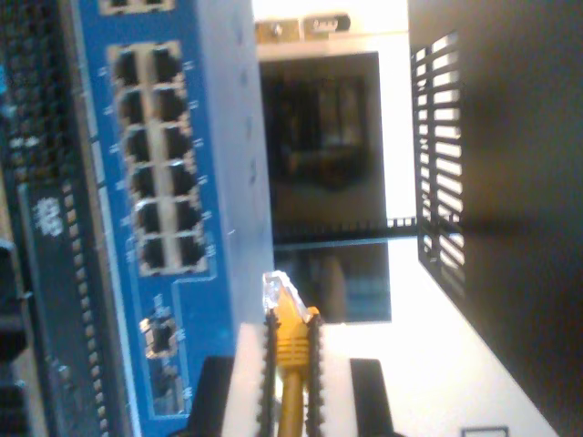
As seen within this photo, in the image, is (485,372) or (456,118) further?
(485,372)

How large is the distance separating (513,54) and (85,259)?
25.3cm

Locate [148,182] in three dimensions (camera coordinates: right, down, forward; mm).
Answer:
(-57, -13, 214)

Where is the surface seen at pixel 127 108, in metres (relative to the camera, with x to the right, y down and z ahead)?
(-0.064, -0.040, 0.209)

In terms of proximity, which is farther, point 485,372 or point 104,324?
point 485,372

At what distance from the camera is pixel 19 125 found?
0.200 meters

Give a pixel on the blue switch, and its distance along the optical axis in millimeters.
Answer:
[195, 227], 217 millimeters

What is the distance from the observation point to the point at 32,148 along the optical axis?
0.660ft

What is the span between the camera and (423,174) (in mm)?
587

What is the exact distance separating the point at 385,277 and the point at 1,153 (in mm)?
2833

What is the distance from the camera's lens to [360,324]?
3.018m

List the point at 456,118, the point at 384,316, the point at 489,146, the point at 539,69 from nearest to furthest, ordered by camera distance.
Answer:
the point at 539,69, the point at 489,146, the point at 456,118, the point at 384,316

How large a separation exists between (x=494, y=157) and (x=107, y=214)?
0.823ft

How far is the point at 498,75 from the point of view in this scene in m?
0.342

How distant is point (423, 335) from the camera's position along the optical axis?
9.957 feet

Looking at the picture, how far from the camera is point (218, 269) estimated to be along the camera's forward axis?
220mm

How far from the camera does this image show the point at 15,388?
211 millimetres

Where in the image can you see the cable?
(289, 382)

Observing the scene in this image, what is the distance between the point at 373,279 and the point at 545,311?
2.680 m
